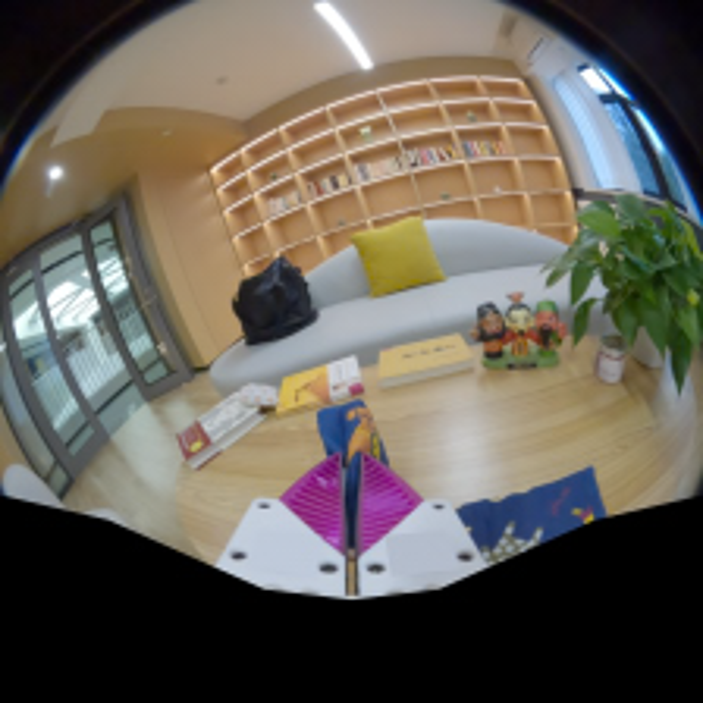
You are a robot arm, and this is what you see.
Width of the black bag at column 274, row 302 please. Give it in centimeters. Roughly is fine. 36 centimeters
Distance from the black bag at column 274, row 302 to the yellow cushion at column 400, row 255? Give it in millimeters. 670 millimeters
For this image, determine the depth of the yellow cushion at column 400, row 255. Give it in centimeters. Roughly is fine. 134 centimeters
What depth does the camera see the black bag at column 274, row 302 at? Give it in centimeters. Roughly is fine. 118 centimeters
